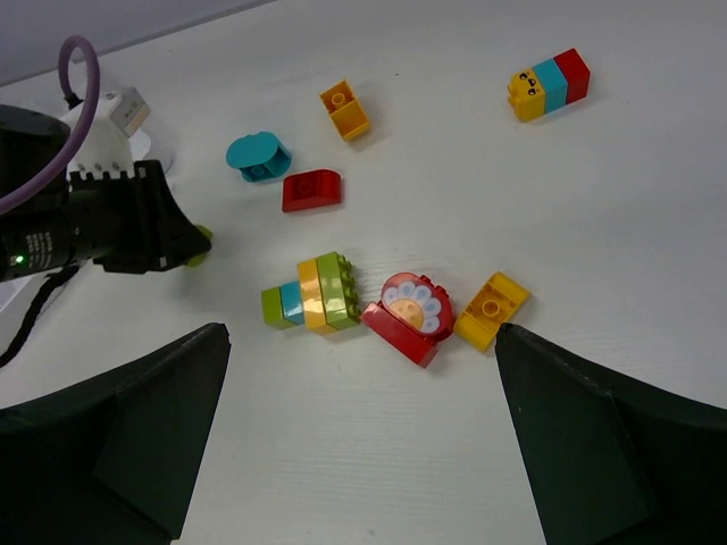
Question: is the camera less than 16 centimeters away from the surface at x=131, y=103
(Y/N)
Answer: N.

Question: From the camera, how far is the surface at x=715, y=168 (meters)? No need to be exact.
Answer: Approximately 0.35 meters.

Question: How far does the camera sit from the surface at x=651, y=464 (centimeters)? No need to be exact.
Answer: Approximately 7 centimeters.

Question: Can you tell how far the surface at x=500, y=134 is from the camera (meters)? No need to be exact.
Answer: Approximately 0.42 meters.

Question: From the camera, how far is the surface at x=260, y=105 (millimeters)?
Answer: Approximately 525 millimeters.

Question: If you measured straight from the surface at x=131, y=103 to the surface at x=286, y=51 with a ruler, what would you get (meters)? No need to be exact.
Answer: Approximately 0.24 meters.

